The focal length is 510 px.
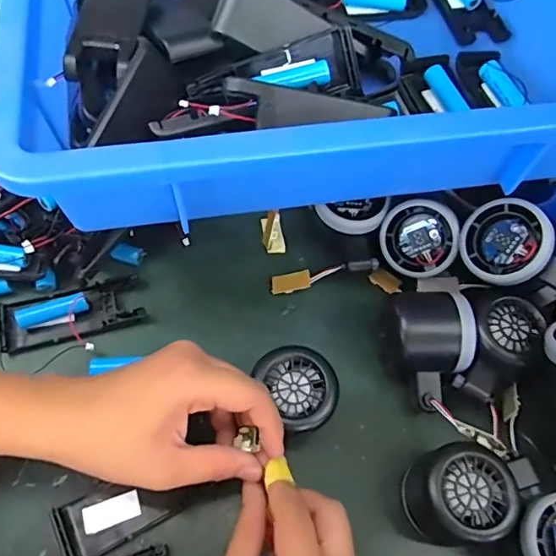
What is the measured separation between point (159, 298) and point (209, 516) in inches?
6.38

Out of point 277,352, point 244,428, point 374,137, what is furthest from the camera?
point 277,352

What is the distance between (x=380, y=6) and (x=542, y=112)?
19.4cm

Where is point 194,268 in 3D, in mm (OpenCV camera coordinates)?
(-66, -8, 409)

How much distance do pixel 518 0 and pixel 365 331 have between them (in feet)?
0.896

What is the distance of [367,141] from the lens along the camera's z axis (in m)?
0.255

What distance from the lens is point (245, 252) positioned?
418 millimetres

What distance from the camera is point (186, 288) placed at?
0.401m

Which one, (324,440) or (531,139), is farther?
(324,440)

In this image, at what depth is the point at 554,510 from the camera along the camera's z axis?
0.965 ft

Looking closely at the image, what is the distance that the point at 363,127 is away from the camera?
257 millimetres

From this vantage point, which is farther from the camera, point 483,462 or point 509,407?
point 509,407

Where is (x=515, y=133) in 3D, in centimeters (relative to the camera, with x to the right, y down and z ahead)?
(12.4, -7.5, 26.6)

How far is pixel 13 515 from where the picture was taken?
32.5 cm

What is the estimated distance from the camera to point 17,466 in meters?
0.338

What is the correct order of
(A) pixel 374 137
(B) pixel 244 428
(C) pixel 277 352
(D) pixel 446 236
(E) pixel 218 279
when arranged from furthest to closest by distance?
(E) pixel 218 279 → (D) pixel 446 236 → (C) pixel 277 352 → (B) pixel 244 428 → (A) pixel 374 137

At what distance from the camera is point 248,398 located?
260 millimetres

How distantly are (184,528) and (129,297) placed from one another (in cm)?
17.2

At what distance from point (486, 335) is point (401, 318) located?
0.193ft

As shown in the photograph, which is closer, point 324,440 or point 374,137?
point 374,137

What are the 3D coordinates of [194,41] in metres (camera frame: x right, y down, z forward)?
(-0.051, -0.146, 0.318)

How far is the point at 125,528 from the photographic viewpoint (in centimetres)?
32.0

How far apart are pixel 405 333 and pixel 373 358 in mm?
42
